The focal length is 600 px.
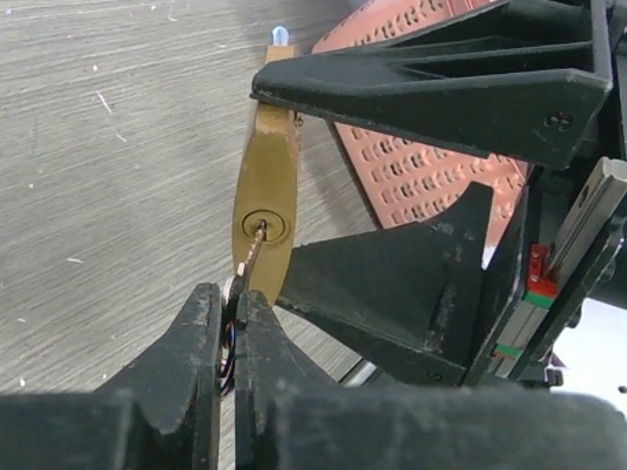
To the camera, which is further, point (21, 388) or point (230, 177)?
point (230, 177)

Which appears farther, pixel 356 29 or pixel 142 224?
pixel 356 29

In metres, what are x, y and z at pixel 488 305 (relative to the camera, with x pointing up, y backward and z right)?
(-0.021, -0.188, 0.052)

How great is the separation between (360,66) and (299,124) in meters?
0.022

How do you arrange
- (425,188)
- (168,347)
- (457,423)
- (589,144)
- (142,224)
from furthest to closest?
(425,188) > (142,224) > (589,144) > (168,347) > (457,423)

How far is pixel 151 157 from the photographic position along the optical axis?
1.320ft

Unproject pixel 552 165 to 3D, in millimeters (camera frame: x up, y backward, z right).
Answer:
(15, -139, 52)

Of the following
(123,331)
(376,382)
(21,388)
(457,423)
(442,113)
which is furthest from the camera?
(376,382)

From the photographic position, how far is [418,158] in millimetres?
529

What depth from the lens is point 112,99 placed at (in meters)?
0.389

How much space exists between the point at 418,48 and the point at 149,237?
10.35 inches

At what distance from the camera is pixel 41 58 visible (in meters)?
0.356

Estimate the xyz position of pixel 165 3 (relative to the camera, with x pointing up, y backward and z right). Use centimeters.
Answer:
(18.2, -45.3, -11.6)

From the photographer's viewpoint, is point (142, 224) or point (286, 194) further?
point (142, 224)

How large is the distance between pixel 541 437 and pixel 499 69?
132 mm

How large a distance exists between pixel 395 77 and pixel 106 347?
0.259m

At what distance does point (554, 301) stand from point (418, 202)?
1.264ft

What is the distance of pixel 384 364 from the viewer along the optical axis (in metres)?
0.198

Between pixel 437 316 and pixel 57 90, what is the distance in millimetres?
282

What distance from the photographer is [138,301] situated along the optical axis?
0.364 m

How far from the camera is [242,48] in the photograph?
1.668 feet

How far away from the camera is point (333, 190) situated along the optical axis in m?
0.553

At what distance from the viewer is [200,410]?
7.3 cm
